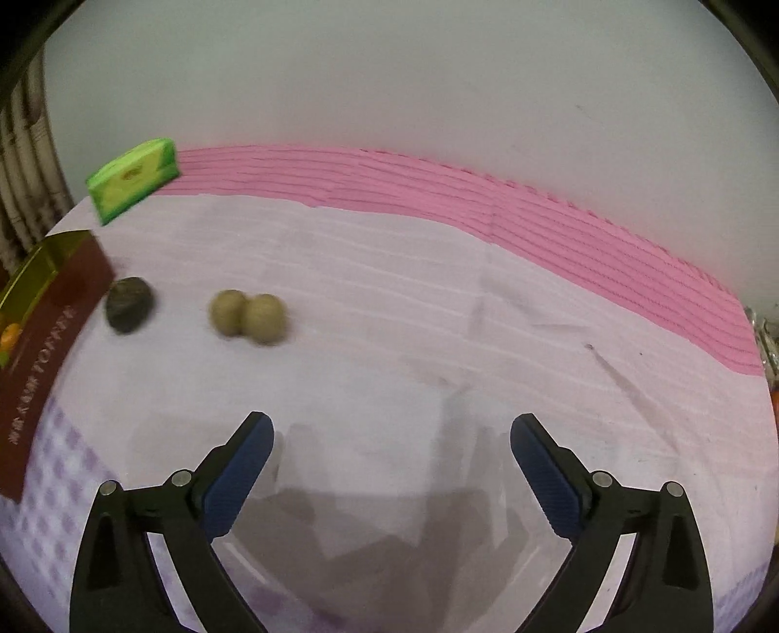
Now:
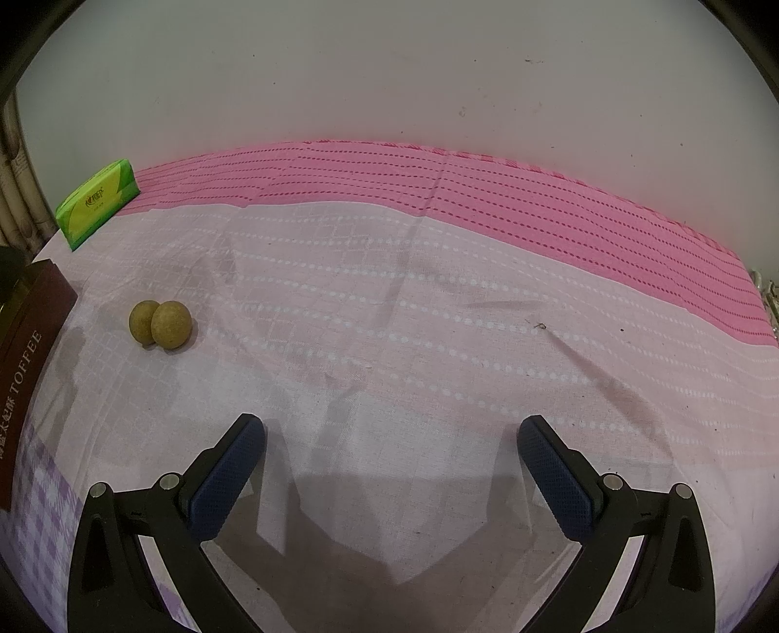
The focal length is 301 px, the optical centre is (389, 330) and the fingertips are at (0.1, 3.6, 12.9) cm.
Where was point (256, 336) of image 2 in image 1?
[364, 338]
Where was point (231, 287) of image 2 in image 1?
[322, 286]
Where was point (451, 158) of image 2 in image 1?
[502, 187]
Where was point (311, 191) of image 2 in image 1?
[381, 201]
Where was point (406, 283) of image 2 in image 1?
[487, 302]
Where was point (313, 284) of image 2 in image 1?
[405, 293]
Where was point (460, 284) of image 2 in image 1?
[528, 307]
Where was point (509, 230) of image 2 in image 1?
[556, 261]
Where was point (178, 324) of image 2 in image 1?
[280, 318]
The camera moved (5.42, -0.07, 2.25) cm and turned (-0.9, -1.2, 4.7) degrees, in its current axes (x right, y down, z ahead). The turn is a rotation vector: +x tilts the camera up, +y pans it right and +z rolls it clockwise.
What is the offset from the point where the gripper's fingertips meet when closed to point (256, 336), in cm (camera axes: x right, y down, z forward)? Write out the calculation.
Same point in image 1: (364, 338)
Lens distortion: too large to triangulate
Estimated depth ≈ 13.8 cm
Right of the camera ≈ -6.5 cm
Down from the camera ≈ 0.3 cm
From the fingertips = (right, down, depth) - fingertips = (-6.5, 0.3, 13.8) - (0.1, 3.6, 12.9) = (-6.6, -3.3, 0.9) cm
Between the fingers? no
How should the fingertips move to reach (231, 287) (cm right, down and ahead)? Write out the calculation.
Same point in image 1: (322, 286)
Lens distortion: too large to triangulate
Estimated depth ≈ 15.9 cm
Right of the camera ≈ -9.4 cm
Down from the camera ≈ -2.6 cm
From the fingertips = (right, down, depth) - fingertips = (-9.4, -2.6, 15.9) - (0.1, 3.6, 12.9) = (-9.5, -6.2, 3.0) cm
Between the fingers? no
